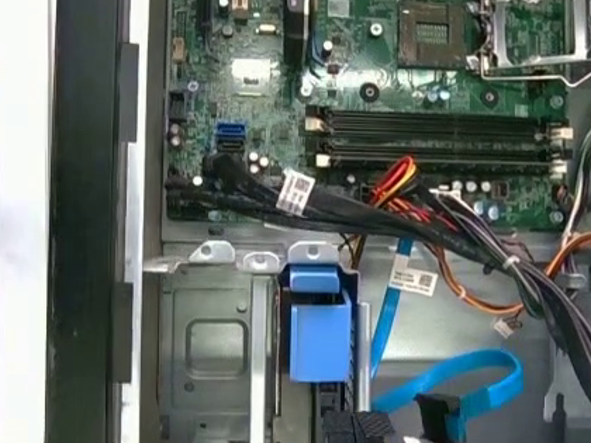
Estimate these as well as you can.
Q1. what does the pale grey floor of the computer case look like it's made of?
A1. bare sheet metal

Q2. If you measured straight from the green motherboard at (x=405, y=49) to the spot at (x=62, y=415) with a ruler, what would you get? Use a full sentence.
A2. In the real scene, the green motherboard at (x=405, y=49) and the spot at (x=62, y=415) are separated by 10.6 in, point to point.

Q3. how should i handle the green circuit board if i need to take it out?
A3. unplug the cables and undo its screws first, then hold it by the edges without touching the chips or socket.

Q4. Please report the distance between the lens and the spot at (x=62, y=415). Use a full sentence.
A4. The distance between the lens and the spot at (x=62, y=415) is 6.7 in.

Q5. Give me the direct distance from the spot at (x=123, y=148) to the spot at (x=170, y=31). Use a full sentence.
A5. The 3D distance between the spot at (x=123, y=148) and the spot at (x=170, y=31) comes to 7.0 in.

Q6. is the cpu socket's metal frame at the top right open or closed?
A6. it looks open

